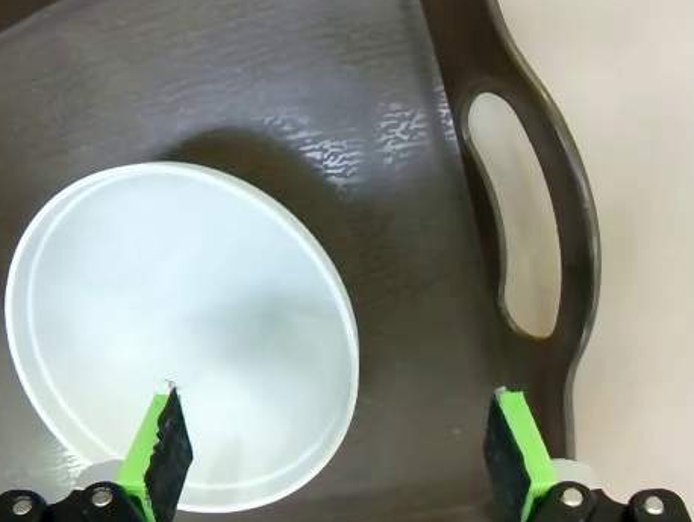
<question>how far away is point (x=344, y=210) from the tray at (x=355, y=154)
In centimeters, please. Just the number.</question>
<answer>2</answer>
<question>I want to know how far point (x=517, y=66) is from point (x=349, y=108). In centimeters, please. Just the number.</question>
<answer>6</answer>
<question>What's the depth of point (x=6, y=513) in this frame in centimeters? Just the number.</question>
<answer>9</answer>
<question>Let me know the depth of the tray at (x=355, y=154). In centimeters, please. Just the number.</question>
<answer>18</answer>
<question>What's the camera's distance to point (x=41, y=88) in centimeters? Just the number.</question>
<answer>19</answer>
<question>Which is at less depth: point (x=3, y=111) or point (x=517, y=66)?</question>
<answer>point (x=517, y=66)</answer>
